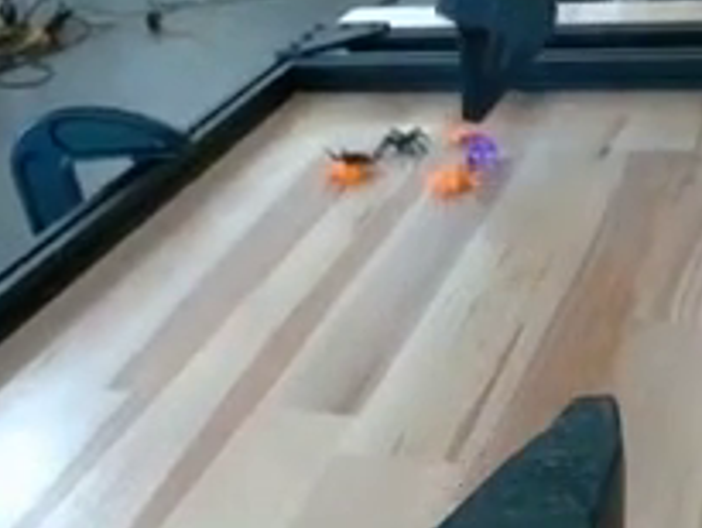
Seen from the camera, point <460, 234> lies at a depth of 54.0 centimeters.
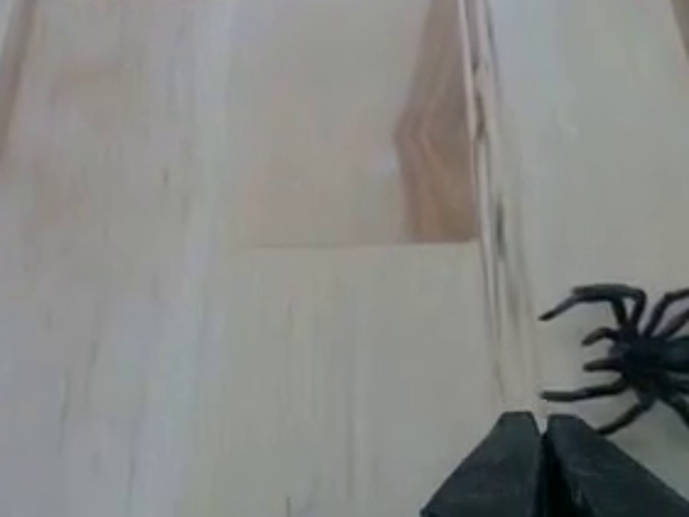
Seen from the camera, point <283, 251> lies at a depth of 12.7 centimeters.
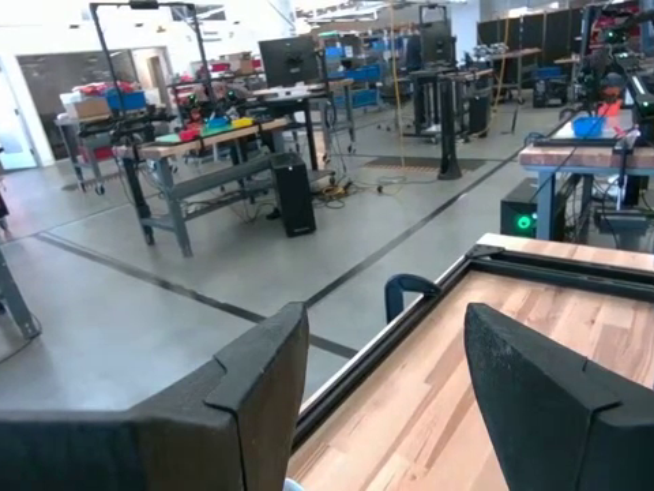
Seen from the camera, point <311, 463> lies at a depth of 48.8 centimeters.
